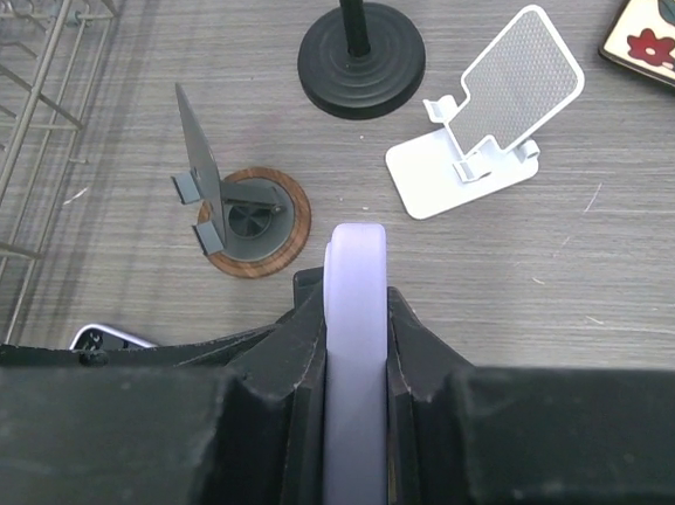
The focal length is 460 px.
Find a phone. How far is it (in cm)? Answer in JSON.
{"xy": [93, 337], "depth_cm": 34.9}
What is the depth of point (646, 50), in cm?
36.5
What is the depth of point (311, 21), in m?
0.420
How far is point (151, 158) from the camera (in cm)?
39.7
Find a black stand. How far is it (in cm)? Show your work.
Pixel: (360, 59)
Endpoints: (308, 31), (419, 83)
Span in the image = √((419 - 308)² + (83 - 31)²) = 123 px
Actual span ≈ 10.9 cm
Distance = focal length · actual span / span in the image = 460 · 10.9 / 123 = 40.8 cm
